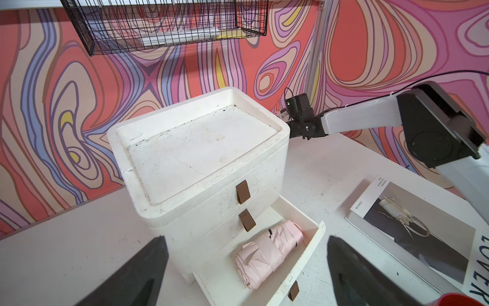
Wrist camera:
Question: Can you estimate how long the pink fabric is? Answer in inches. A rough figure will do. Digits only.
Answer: 6

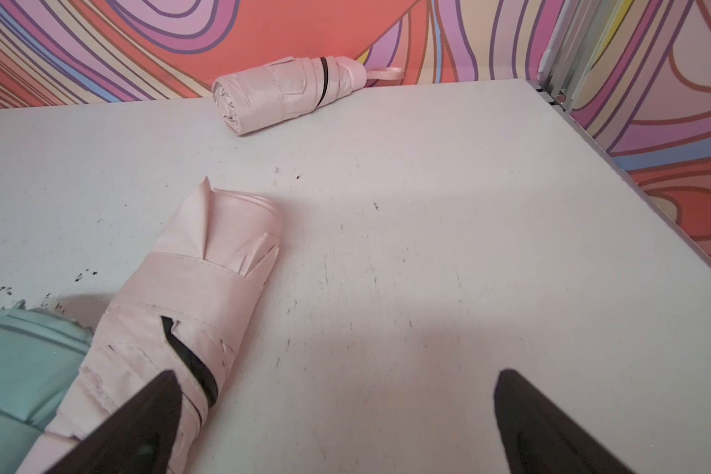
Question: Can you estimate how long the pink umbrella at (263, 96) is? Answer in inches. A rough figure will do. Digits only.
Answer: 6

